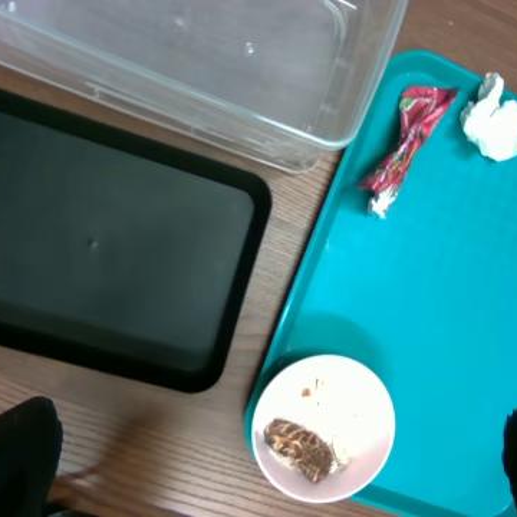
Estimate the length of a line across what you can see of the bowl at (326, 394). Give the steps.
Real span ≈ 12.2 cm
Edge pixels: (252, 428), (394, 428)
Span in the image = 394 − 252 = 142 px
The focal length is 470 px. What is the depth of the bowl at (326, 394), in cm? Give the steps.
Distance from the camera = focal length × real span / span in the image = 470 × 12.2 / 142 = 40.4 cm
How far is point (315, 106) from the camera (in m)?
0.43
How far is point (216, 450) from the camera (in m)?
0.41
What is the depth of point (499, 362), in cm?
45.9
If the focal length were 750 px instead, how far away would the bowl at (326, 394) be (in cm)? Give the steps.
Distance from the camera = focal length × real span / span in the image = 750 × 12.2 / 142 = 64.4 cm
